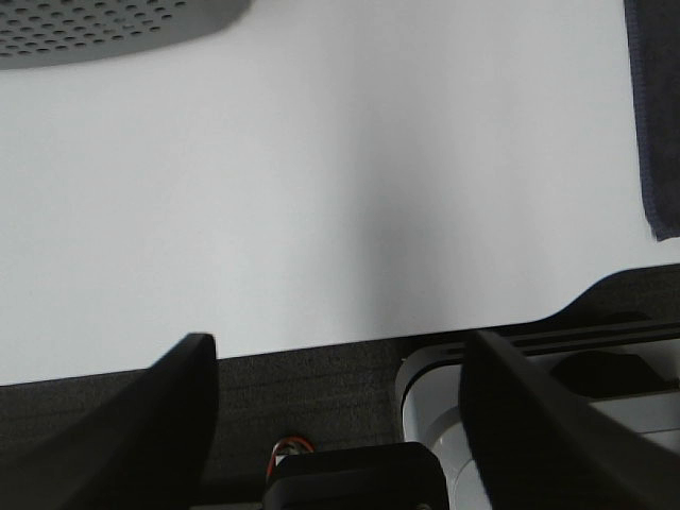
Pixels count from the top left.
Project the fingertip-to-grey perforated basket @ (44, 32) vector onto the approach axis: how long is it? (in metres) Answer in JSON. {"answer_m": 0.177}
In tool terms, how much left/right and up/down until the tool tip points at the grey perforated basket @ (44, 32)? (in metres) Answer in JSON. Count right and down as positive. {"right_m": -0.141, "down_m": -0.072}
